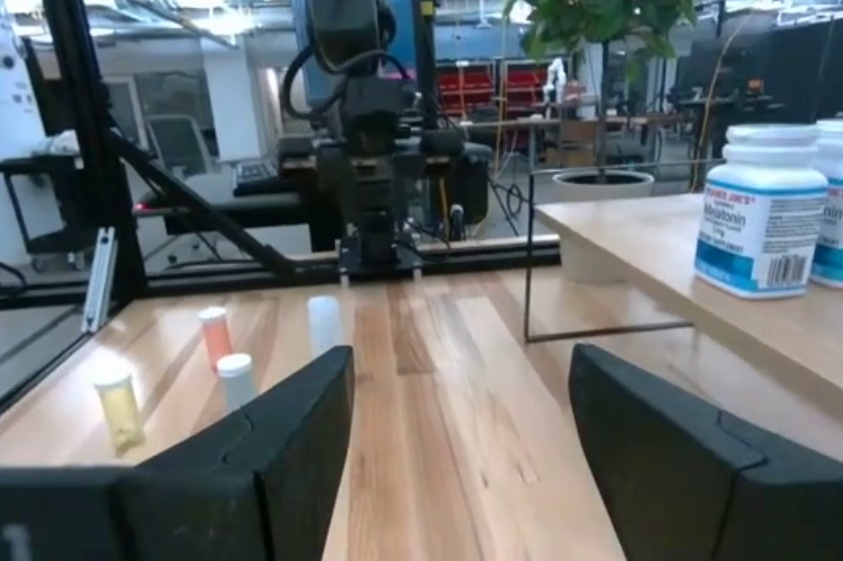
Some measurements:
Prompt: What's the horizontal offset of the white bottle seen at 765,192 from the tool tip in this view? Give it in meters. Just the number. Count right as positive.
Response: 0.154

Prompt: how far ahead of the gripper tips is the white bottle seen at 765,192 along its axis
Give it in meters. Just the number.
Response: 0.143

